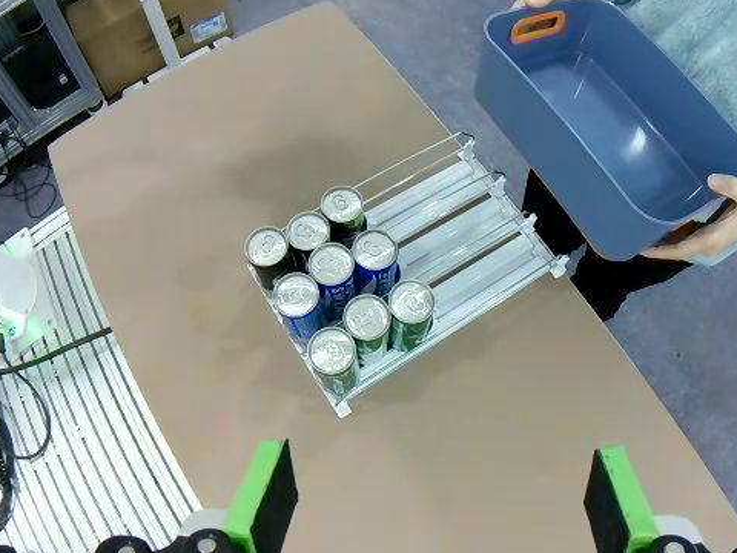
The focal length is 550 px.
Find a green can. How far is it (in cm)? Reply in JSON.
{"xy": [410, 300], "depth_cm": 60.4}
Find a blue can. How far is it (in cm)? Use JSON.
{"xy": [376, 251], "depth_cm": 61.8}
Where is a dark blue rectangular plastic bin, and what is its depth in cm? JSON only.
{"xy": [619, 134], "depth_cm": 61.0}
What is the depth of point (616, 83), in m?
0.622
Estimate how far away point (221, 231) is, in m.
0.765
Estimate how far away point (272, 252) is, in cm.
62.3
